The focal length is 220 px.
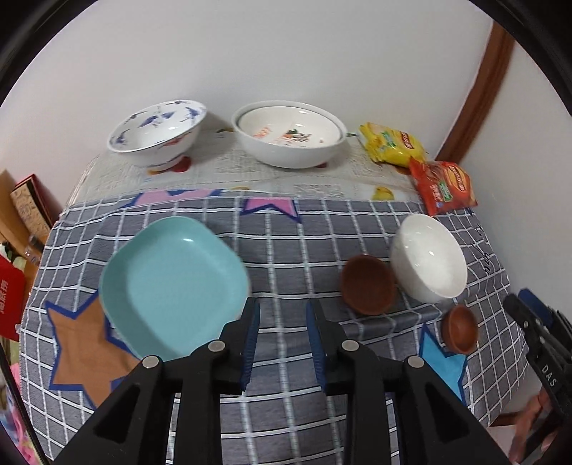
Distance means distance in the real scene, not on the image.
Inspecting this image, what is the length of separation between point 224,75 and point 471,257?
58.2cm

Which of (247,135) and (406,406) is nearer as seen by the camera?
(406,406)

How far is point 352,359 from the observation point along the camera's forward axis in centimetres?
6.9

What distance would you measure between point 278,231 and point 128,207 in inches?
8.82

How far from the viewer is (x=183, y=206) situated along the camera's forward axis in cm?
27.1

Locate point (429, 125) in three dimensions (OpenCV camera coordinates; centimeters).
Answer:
(41.9, -35.3, 44.8)

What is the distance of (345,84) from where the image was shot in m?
0.362

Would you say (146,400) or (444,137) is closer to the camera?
(146,400)

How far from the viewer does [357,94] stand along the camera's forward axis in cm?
38.3

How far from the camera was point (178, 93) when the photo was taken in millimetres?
323

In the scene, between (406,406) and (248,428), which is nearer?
(406,406)

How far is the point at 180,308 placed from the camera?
204 mm

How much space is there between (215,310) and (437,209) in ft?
1.277

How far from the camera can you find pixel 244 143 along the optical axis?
303 millimetres

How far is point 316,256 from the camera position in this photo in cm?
27.2

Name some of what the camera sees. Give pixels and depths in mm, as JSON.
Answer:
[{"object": "larger brown bowl", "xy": [368, 284], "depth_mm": 237}, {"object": "blue-patterned bowl", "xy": [157, 129], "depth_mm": 343}, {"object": "teal square plate", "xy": [172, 286], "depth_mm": 213}, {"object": "small brown bowl", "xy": [459, 329], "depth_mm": 222}, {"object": "big white bowl", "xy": [290, 138], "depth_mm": 389}]

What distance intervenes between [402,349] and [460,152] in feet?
2.104

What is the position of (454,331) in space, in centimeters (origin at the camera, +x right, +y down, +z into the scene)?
(24.2, 11.5, 22.2)
